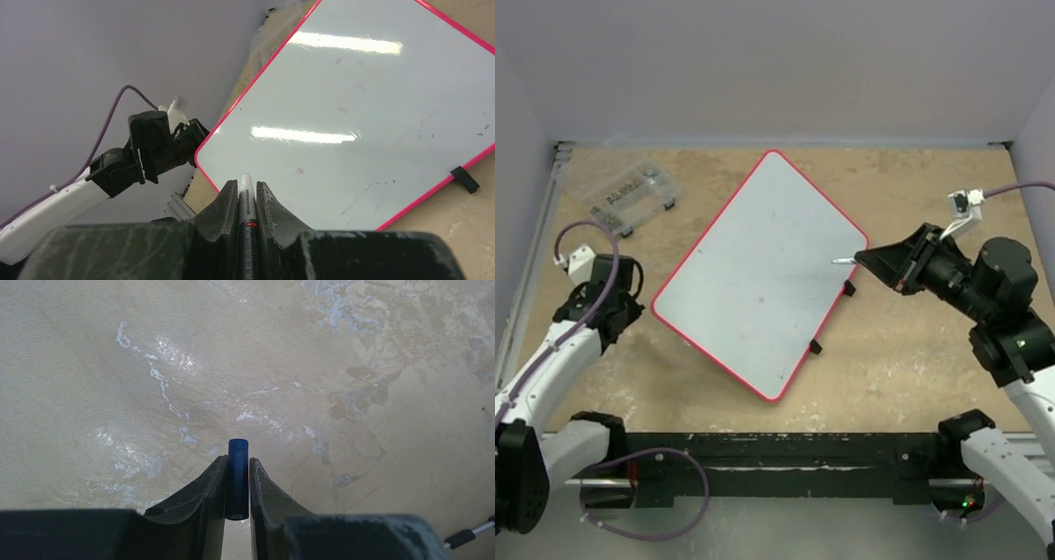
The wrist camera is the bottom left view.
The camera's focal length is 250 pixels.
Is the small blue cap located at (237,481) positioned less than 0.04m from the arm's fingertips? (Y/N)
Y
